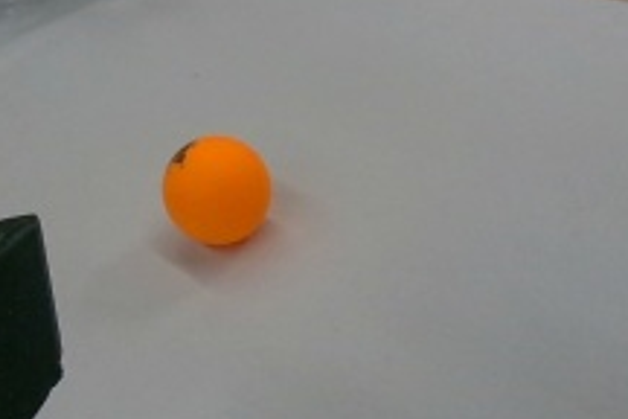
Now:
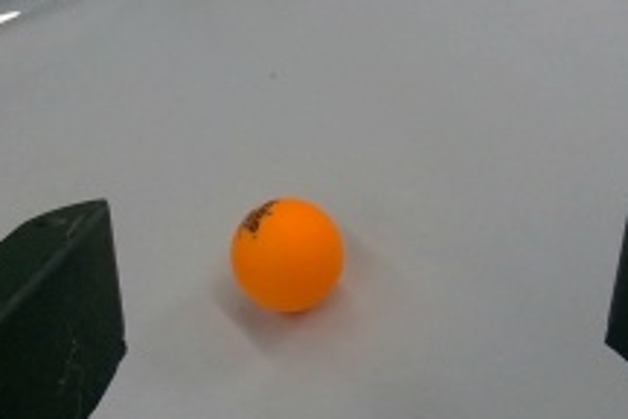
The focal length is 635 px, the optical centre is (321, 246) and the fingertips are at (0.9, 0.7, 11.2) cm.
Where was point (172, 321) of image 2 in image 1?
[113, 272]
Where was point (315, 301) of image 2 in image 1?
[248, 231]
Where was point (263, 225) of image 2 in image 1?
[189, 155]
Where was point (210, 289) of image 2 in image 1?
[149, 241]
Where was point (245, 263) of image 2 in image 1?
[174, 191]
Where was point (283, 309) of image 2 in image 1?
[218, 242]
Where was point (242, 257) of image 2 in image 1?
[171, 187]
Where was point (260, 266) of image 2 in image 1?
[187, 190]
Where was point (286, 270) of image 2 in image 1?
[214, 193]
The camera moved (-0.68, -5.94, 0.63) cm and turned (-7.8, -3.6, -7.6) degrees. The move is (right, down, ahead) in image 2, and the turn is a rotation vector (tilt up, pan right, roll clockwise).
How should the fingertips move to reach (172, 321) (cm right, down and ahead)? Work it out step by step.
In image 1: (113, 272)
Lens distortion: small
Corrected for the turn = (113, 272) rotated by (7.8, 3.6, 7.6) degrees = (159, 161)
Disparity in y = 161 − 321 = -160 px
Pixels from centre = 161 − 246 = -85 px
Depth = (focal length × move down − pixels from centre × move ahead) / disparity = (635 × (-5.94) − (-85) × 0.63) / (-160) = (-3771.9 − (-53.55)) / (-160) = -3718.35 / (-160) = 23.2 cm
Right of the camera = (x − centre x) × depth / focal length = (172 − 321) × 23.2 / 635 = -5.4 cm
Down from the camera = (y − centre y) × depth / focal length = (321 − 246) × 23.2 / 635 = 2.7 cm
From the fingertips = (right, down, depth) − fingertips = (-5.4, 2.7, 23.2) − (0.9, 0.7, 11.2) = (-6.3, 2.0, 12.0) cm
If I closed now, would that point be between the fingertips? no
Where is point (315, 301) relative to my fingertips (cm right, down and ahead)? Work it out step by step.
In image 1: (248, 231)
Lens distortion: small
Corrected for the turn = (248, 231) rotated by (7.8, 3.6, 7.6) degrees = (296, 137)
Disparity in y = 137 − 301 = -164 px
Pixels from centre = 137 − 246 = -109 px
Depth = (focal length × move down − pixels from centre × move ahead) / disparity = (635 × (-5.94) − (-109) × 0.63) / (-164) = (-3771.9 − (-68.67)) / (-164) = -3703.23 / (-164) = 22.6 cm
Right of the camera = (x − centre x) × depth / focal length = (315 − 321) × 22.6 / 635 = -0.2 cm
Down from the camera = (y − centre y) × depth / focal length = (301 − 246) × 22.6 / 635 = 2.0 cm
From the fingertips = (right, down, depth) − fingertips = (-0.2, 2.0, 22.6) − (0.9, 0.7, 11.2) = (-1.1, 1.3, 11.4) cm
If I closed now, would that point be between the fingertips? no
